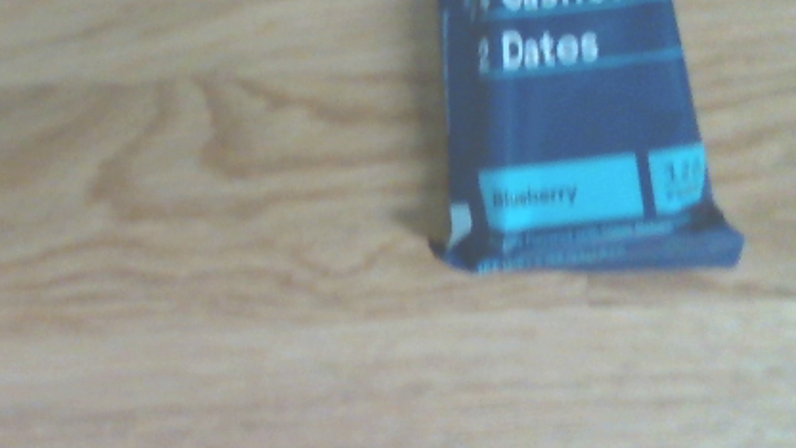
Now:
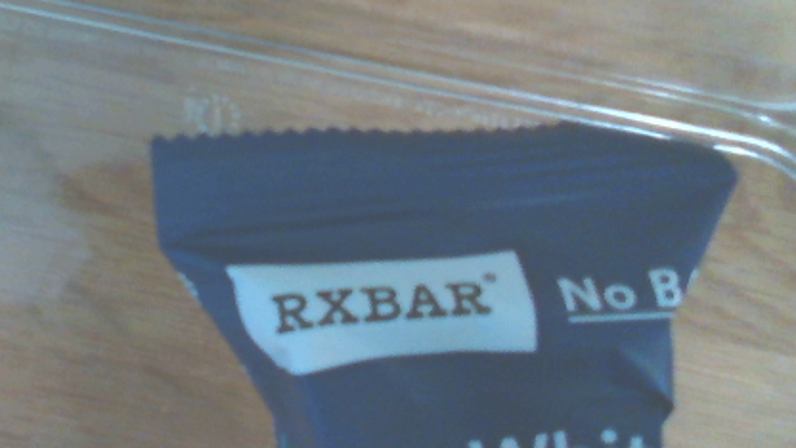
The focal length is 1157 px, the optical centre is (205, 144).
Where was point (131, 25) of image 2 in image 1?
out of view
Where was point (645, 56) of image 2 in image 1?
out of view
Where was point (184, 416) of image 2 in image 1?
out of view
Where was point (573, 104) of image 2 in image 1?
out of view
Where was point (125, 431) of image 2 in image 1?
out of view
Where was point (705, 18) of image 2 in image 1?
out of view
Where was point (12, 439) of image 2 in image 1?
out of view
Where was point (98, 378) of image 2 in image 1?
out of view
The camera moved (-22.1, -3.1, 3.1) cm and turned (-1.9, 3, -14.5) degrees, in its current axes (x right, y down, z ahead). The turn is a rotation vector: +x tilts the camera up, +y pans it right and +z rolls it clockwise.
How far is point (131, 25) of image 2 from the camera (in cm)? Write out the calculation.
In image 1: out of view, so can't triangulate
Depth: about 19.2 cm
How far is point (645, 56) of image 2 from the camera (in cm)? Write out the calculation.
In image 1: out of view, so can't triangulate
Depth: about 20.2 cm
